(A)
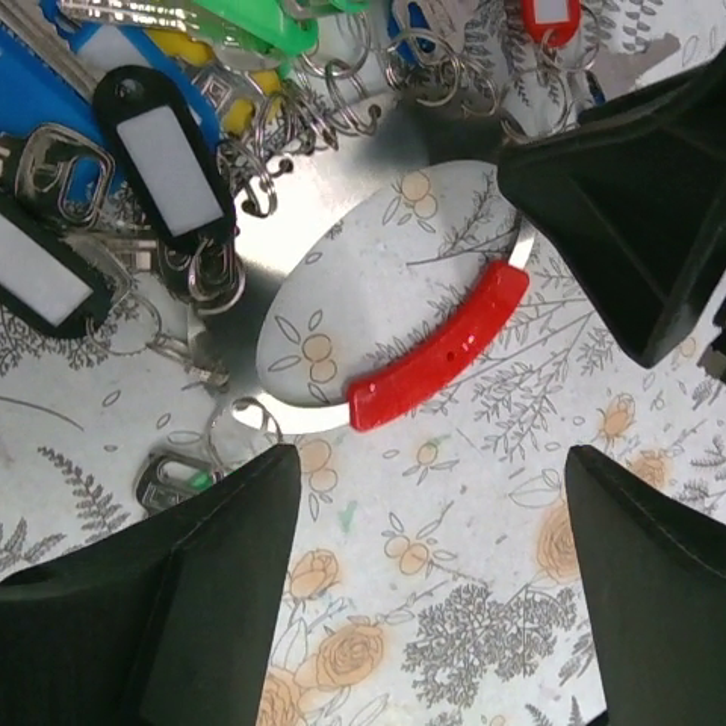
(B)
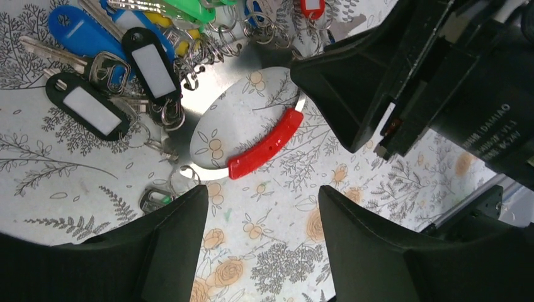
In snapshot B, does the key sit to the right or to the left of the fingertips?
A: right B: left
B
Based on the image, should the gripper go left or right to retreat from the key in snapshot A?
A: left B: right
B
